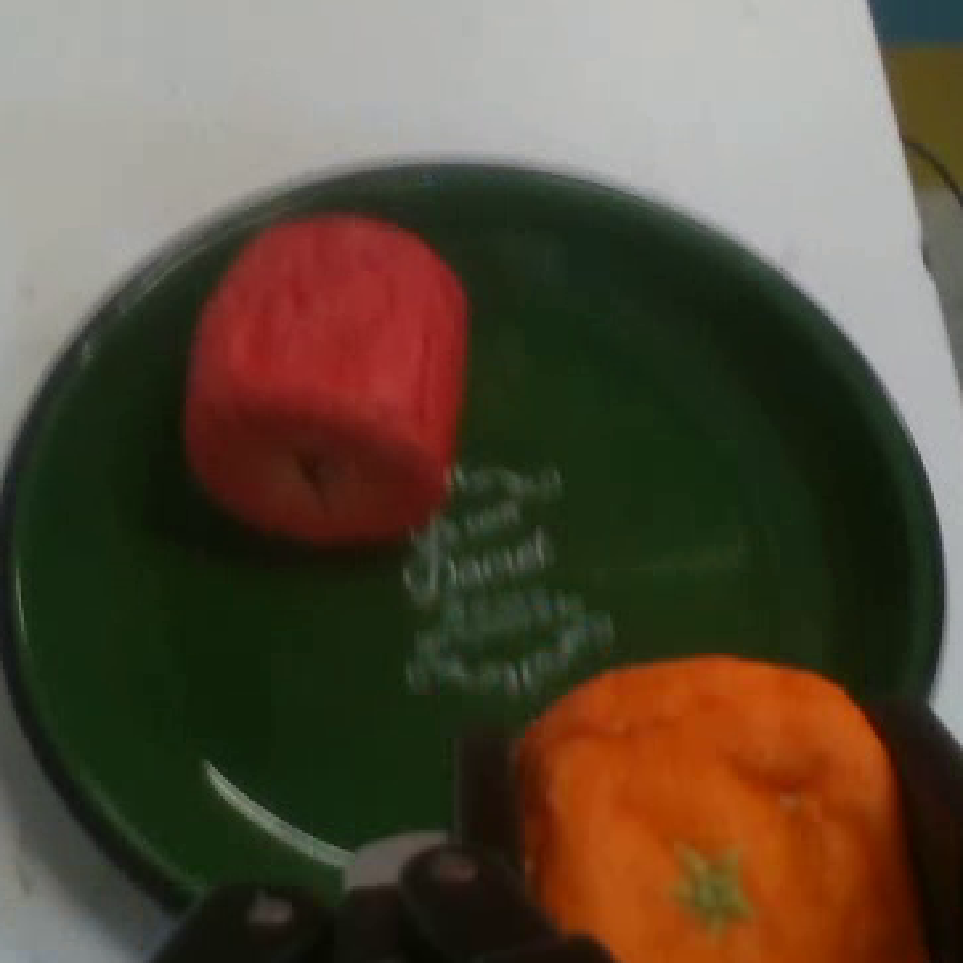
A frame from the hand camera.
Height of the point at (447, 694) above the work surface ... 0 millimeters
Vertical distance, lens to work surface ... 367 millimeters
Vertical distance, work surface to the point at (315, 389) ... 63 millimeters
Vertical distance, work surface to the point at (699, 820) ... 209 millimeters
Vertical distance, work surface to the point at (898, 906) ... 210 millimeters
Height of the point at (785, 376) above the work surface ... 21 millimeters
